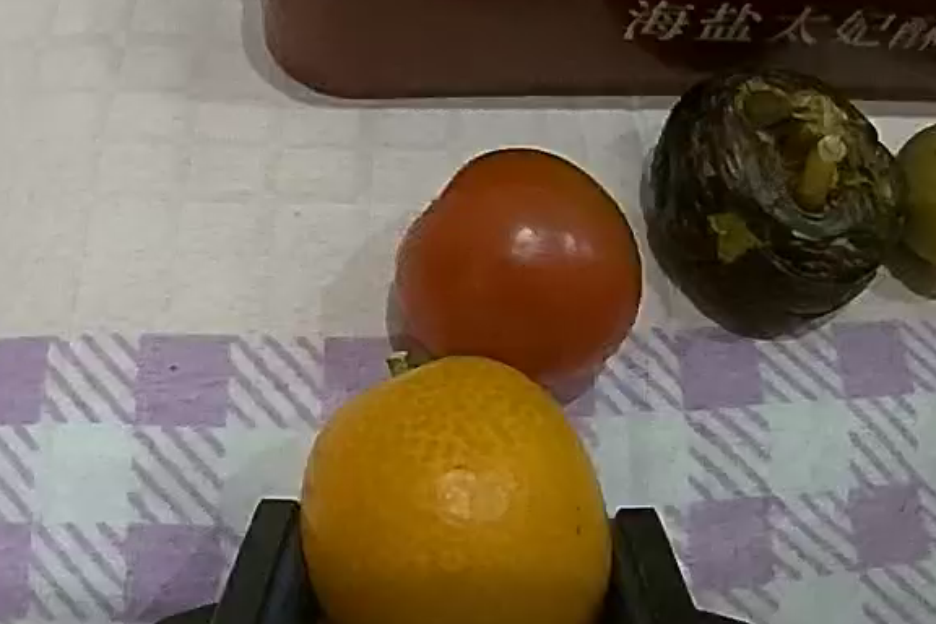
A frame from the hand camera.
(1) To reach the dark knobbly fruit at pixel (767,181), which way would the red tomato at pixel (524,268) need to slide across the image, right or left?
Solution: Right
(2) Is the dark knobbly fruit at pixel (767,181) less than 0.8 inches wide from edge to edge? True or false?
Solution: False
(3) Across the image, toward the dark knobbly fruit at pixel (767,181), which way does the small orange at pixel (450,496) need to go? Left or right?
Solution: Right
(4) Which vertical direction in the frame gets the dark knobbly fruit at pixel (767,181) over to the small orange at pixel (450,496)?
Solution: Down
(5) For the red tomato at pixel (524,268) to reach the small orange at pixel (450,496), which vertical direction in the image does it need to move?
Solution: Down
